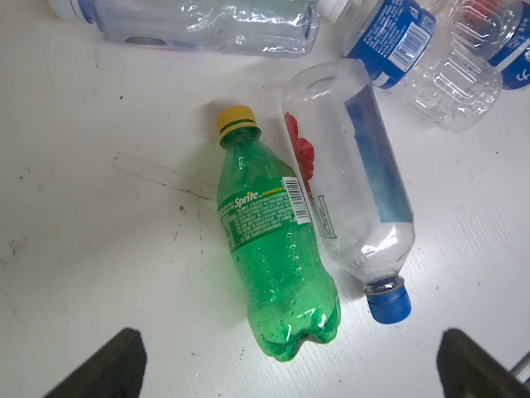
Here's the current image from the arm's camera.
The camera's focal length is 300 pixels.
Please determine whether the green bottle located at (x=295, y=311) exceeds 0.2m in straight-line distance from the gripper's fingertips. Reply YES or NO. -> NO
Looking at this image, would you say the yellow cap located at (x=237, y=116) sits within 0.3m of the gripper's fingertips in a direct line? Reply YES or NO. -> YES
